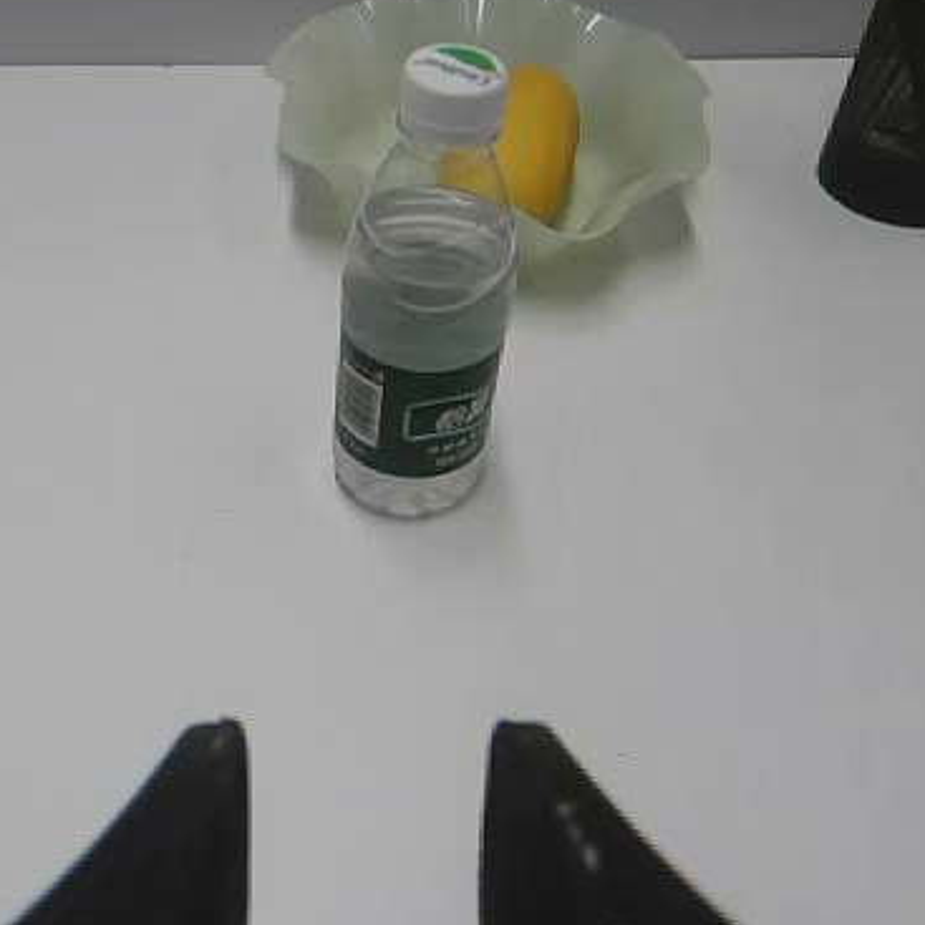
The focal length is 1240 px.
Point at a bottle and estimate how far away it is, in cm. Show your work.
Pixel: (427, 286)
Edge pixels: (347, 269), (511, 292)
Span in the image = √((511 − 347)² + (292 − 269)²) = 166 px
Real span ≈ 5.4 cm
Distance = focal length × real span / span in the image = 1240 × 5.4 / 166 = 40.3 cm
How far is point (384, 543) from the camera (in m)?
0.460
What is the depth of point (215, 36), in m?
0.686
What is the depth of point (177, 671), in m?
0.417
